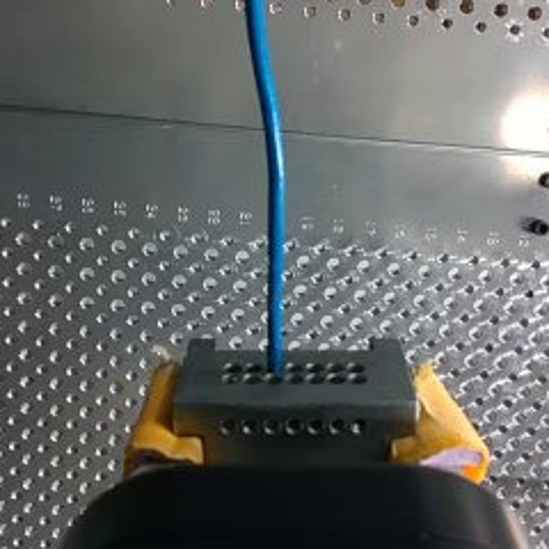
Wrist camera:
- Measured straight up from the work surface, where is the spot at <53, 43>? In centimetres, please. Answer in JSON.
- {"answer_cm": 0.0}
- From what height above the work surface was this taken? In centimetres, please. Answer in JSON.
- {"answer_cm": 43.3}
